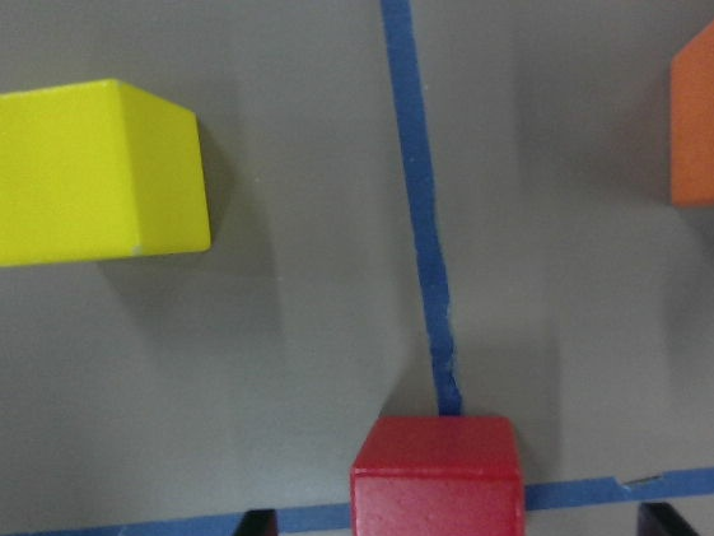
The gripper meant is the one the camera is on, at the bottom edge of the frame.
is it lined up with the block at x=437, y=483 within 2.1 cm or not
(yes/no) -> yes
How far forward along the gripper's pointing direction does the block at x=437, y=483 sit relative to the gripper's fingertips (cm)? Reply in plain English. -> Ignoring sideways offset, the block at x=437, y=483 is ahead of the fingertips along the tool axis by 0.7 cm.
